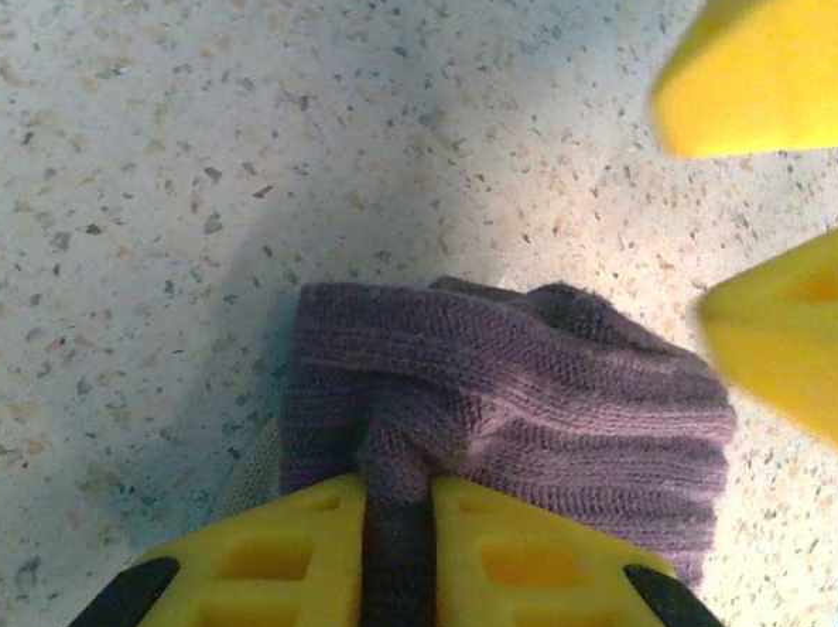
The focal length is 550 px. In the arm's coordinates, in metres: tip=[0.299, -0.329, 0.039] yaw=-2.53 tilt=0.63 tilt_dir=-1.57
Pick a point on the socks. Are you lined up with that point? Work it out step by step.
Socks: pixel (505, 390)
Going straight down, the gripper lands at: (350, 466)
Offset right in the picture ≈ 0.009 m
Offset up in the picture ≈ 0.021 m
Picture right, in the arm's axes = (cos(yaw), sin(yaw)) = (cos(-2.53), sin(-2.53)) = (-0.819, -0.574)
Picture up, in the arm's axes = (-sin(yaw), cos(yaw)) = (0.574, -0.819)
Move = offset right × picture right + offset up × picture up = 0.009 × (-0.819, -0.574) + 0.021 × (0.574, -0.819) = (0.005, -0.022) m
Goal = tip + move = (0.299, -0.329) + (0.005, -0.022) = (0.304, -0.351) m
Length of the move = √(0.005² + (-0.022)²) = 0.023 m
Lined up (within 0.02 m)? 0.023 ≥ 0.02, so no
